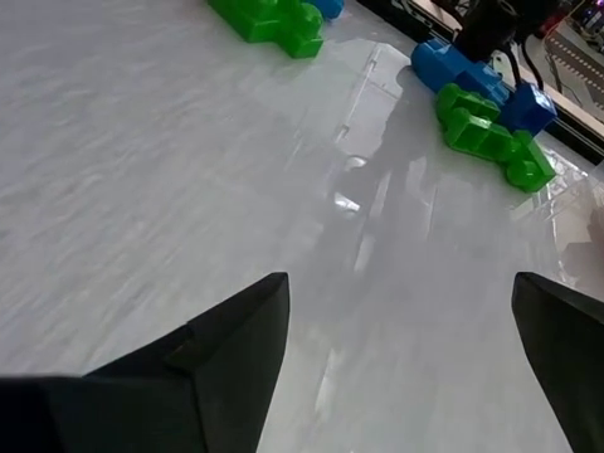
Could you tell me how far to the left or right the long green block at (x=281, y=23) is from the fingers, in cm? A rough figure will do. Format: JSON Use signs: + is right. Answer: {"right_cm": -9}
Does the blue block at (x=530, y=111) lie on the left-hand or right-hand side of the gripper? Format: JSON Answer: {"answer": "right"}
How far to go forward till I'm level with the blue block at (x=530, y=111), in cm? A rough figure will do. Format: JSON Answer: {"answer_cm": 37}
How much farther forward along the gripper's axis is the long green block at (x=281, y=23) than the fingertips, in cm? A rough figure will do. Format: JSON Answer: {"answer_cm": 32}
